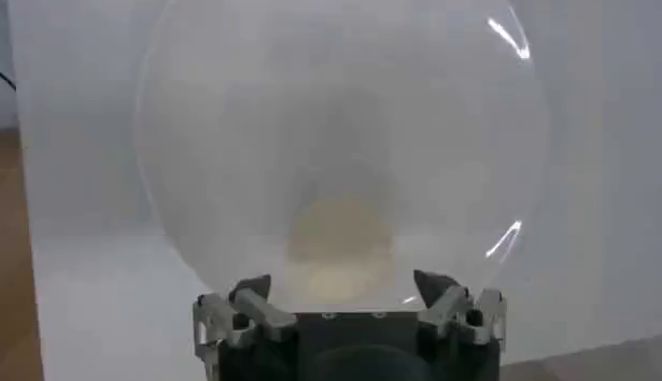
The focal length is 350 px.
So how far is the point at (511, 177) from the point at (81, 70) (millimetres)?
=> About 338 mm apart.
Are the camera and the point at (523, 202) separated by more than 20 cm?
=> Yes.
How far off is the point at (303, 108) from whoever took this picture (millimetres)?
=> The camera is 261 mm from the point at (303, 108).
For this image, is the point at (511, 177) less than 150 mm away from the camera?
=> No.
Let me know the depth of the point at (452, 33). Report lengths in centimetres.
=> Close to 28.1 cm.
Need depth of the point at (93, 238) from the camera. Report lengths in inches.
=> Close to 9.3 in.
